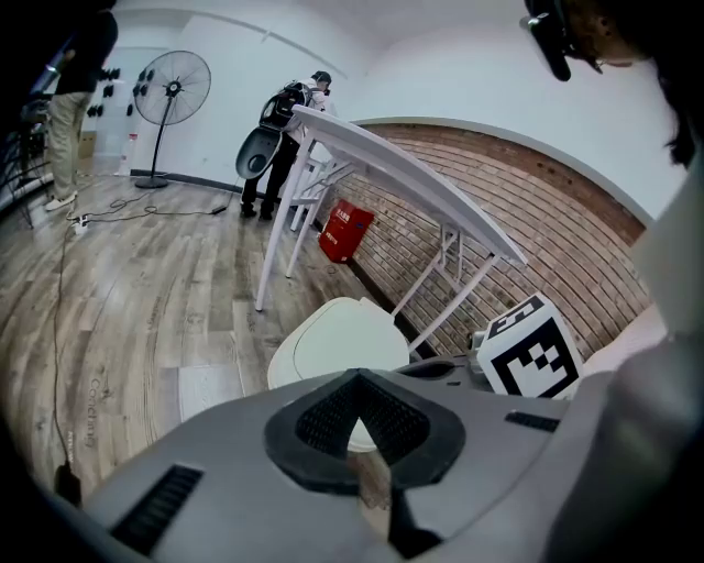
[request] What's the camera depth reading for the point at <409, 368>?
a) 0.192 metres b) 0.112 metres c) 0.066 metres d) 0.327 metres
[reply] a)
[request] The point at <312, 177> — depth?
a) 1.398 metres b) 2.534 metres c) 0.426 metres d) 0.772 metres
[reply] a)
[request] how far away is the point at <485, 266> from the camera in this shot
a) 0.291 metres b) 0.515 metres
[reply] b)
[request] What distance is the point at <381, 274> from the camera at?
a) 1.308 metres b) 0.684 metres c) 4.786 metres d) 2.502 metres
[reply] a)
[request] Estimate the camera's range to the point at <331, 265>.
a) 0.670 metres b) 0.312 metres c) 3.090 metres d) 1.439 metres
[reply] d)
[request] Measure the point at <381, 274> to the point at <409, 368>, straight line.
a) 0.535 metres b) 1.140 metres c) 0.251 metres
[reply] b)
